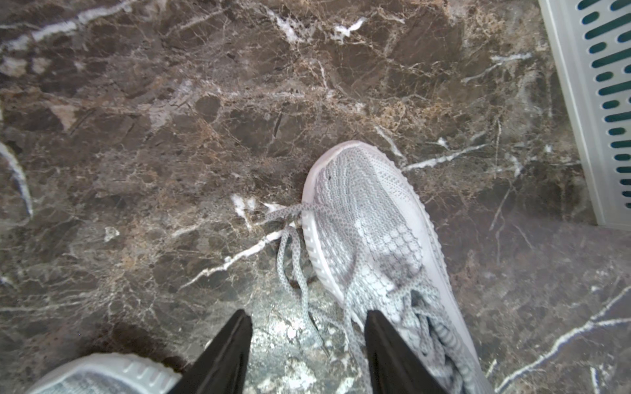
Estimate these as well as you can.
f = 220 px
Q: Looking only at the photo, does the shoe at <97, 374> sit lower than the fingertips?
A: Yes.
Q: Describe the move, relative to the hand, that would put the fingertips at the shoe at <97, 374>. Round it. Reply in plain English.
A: To get to the shoe at <97, 374>: 12 cm left, 6 cm down and 1 cm forward.
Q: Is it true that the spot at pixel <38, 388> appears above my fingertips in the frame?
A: No.
